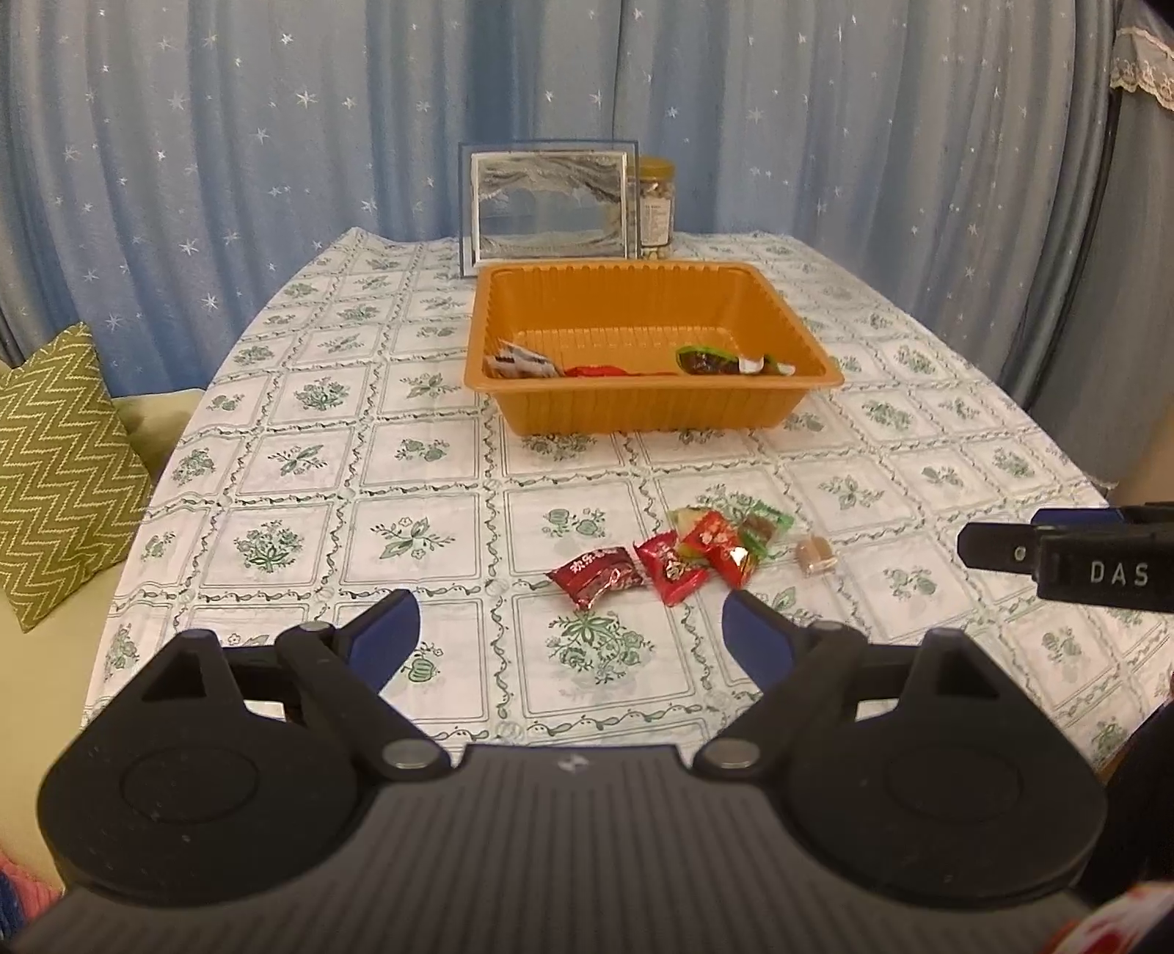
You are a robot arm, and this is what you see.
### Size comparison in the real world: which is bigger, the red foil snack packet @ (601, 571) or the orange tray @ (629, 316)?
The orange tray

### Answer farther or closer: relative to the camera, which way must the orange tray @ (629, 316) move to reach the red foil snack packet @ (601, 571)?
Closer

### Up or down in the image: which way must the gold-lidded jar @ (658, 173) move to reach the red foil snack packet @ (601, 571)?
Down

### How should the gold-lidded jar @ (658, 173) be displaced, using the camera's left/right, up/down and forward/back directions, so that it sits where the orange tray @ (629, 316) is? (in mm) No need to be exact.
Left by 57 mm, down by 238 mm and back by 124 mm

